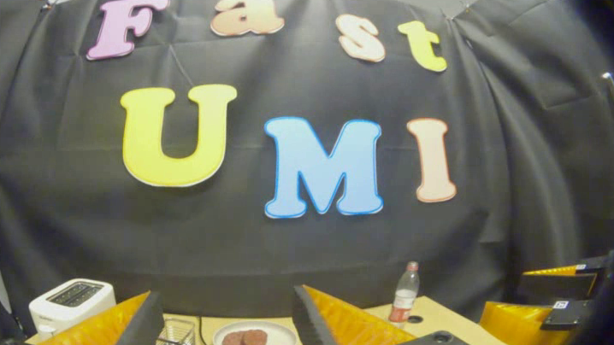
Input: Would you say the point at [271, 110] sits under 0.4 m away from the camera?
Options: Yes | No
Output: No
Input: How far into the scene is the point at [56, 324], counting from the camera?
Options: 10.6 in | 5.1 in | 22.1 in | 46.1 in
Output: 10.6 in
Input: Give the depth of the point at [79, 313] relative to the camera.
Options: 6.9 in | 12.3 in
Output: 12.3 in
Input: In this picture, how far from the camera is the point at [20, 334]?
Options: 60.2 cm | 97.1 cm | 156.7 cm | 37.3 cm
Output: 37.3 cm
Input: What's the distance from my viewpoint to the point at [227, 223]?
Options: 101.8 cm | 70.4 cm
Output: 70.4 cm
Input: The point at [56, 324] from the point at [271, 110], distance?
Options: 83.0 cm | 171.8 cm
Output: 83.0 cm
